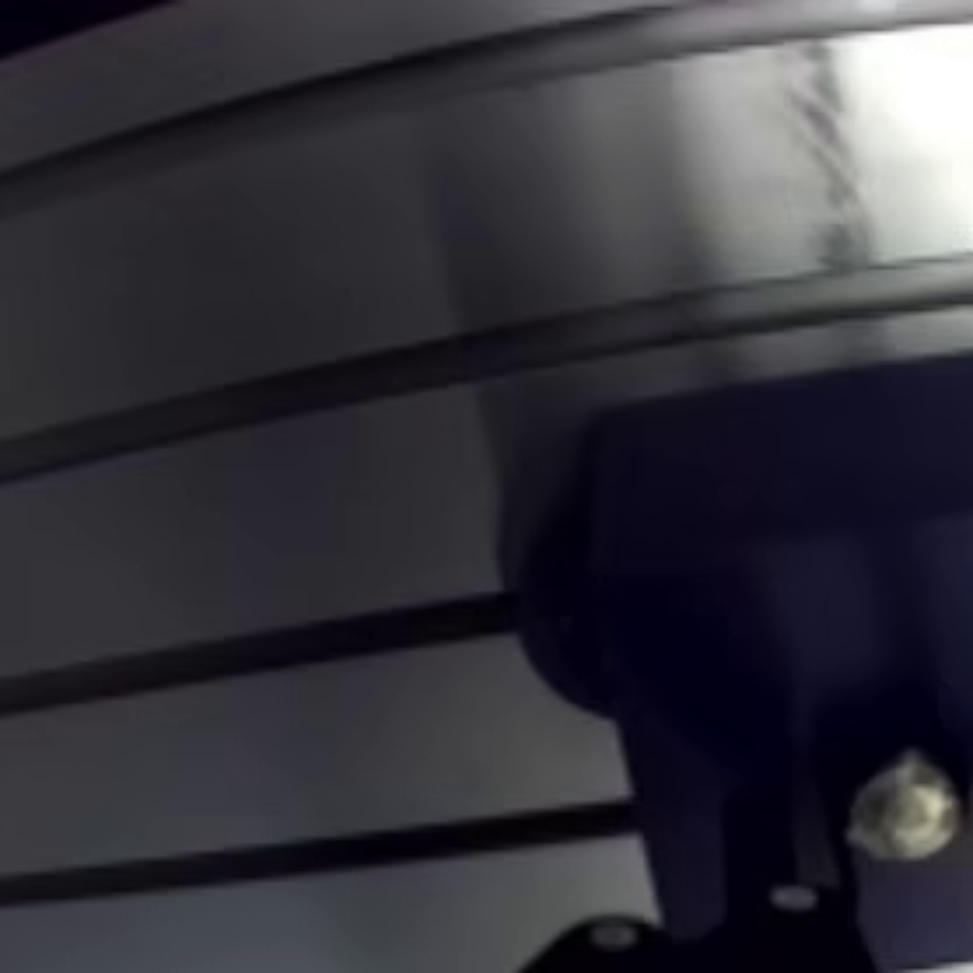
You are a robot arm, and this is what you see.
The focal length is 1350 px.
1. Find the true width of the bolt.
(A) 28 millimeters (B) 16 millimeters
B
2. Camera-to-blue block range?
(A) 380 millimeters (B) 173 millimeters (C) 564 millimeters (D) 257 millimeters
B
